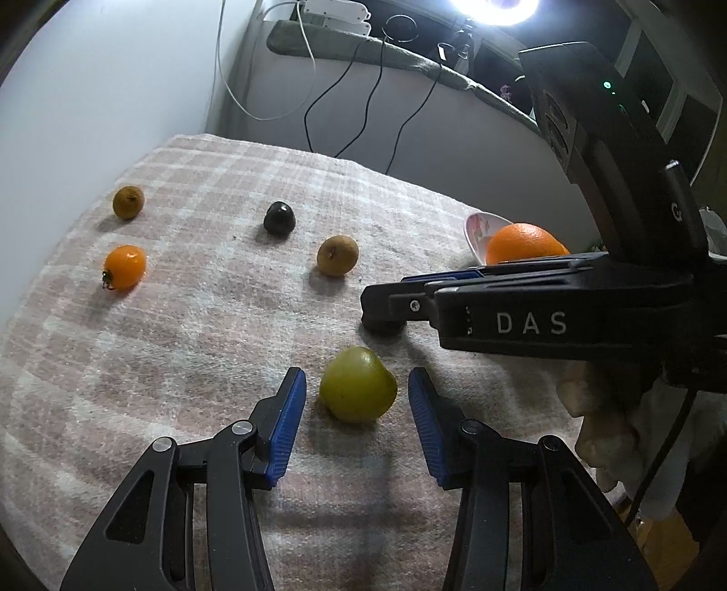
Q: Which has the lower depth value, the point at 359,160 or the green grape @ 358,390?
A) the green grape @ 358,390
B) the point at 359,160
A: A
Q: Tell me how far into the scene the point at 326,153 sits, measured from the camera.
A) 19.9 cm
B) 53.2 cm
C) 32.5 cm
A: B
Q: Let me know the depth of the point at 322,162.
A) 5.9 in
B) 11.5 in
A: B
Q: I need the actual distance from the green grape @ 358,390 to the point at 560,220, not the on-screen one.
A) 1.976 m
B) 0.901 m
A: B
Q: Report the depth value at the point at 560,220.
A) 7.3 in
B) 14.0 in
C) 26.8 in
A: C
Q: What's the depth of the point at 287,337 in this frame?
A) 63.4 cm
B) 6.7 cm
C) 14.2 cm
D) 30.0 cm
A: C
